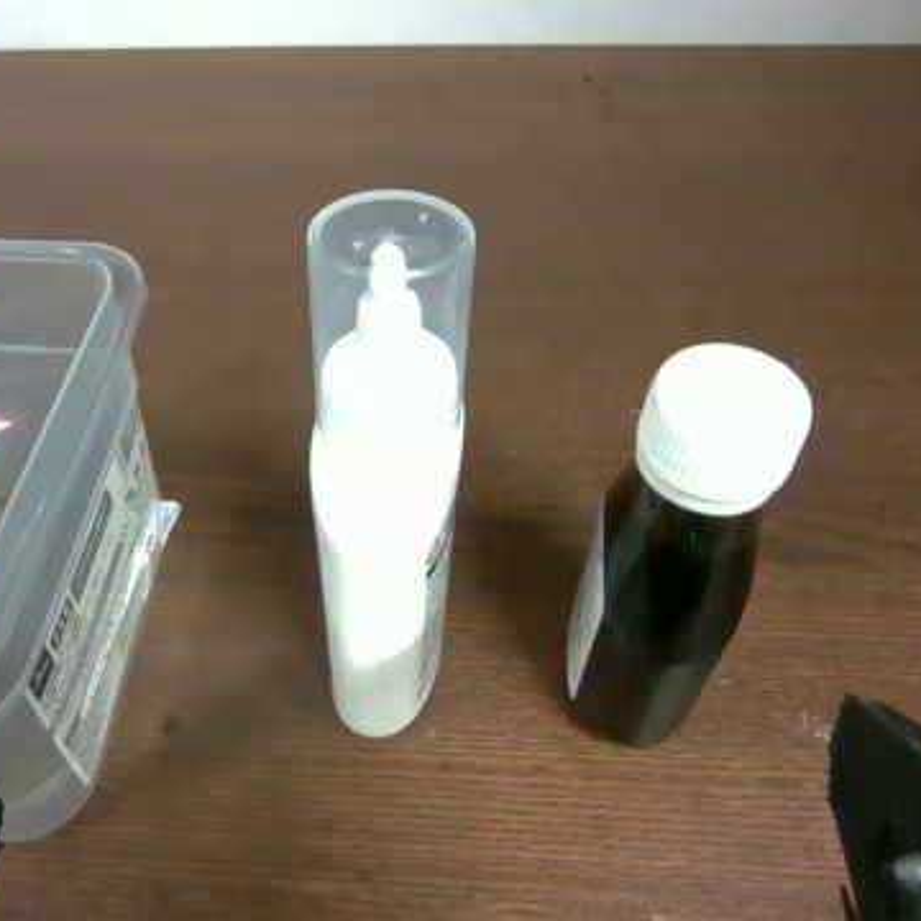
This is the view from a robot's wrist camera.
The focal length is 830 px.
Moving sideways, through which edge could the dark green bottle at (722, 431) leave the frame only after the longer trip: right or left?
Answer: left
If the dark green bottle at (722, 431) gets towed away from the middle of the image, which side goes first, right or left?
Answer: right
